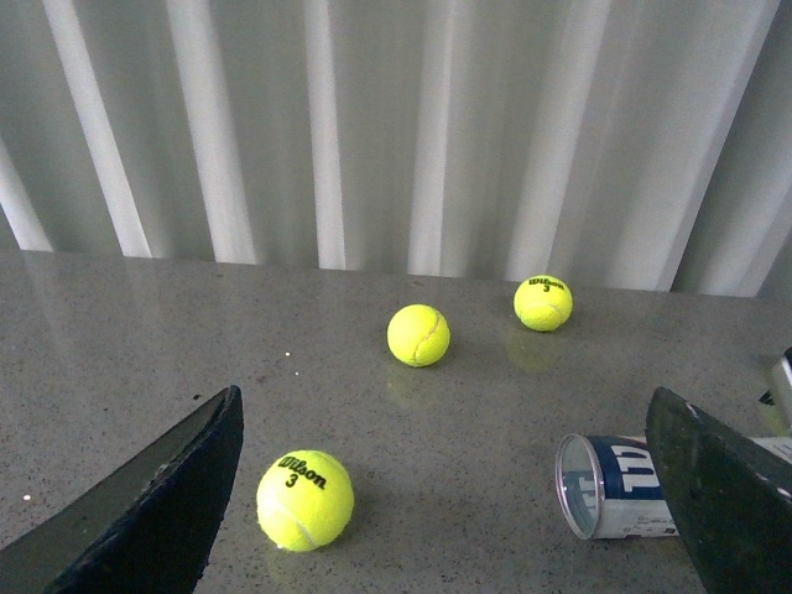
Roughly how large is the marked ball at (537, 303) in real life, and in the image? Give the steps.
Real span: about 6.8 cm
Edges: (514, 303), (572, 303)
Span in the image = 572 - 514 = 58 px
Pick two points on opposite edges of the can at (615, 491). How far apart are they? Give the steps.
Real span: about 6.7 cm
Edges: (614, 435), (617, 537)
Span in the image = sqrt((617 - 614)^2 + (537 - 435)^2) = 102 px
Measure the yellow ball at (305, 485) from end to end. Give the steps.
Real span: about 6.4 cm
Edges: (305, 451), (305, 550)
Span in the image = 550 - 451 = 99 px
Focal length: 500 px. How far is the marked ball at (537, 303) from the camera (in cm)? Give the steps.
Distance from the camera = focal length * real span / span in the image = 500 * 6.8 / 58 = 58.6 cm
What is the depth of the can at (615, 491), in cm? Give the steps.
Distance from the camera = focal length * real span / span in the image = 500 * 6.7 / 102 = 32.8 cm
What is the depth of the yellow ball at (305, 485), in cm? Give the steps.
Distance from the camera = focal length * real span / span in the image = 500 * 6.4 / 99 = 32.3 cm
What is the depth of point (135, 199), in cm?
67.0
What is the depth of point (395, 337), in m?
0.52
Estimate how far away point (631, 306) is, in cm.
67.4
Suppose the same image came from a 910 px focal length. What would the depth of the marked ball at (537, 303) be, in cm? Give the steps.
Distance from the camera = focal length * real span / span in the image = 910 * 6.8 / 58 = 106.7 cm
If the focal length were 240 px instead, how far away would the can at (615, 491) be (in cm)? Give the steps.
Distance from the camera = focal length * real span / span in the image = 240 * 6.7 / 102 = 15.8 cm
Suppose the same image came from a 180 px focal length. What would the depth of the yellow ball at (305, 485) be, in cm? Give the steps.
Distance from the camera = focal length * real span / span in the image = 180 * 6.4 / 99 = 11.6 cm
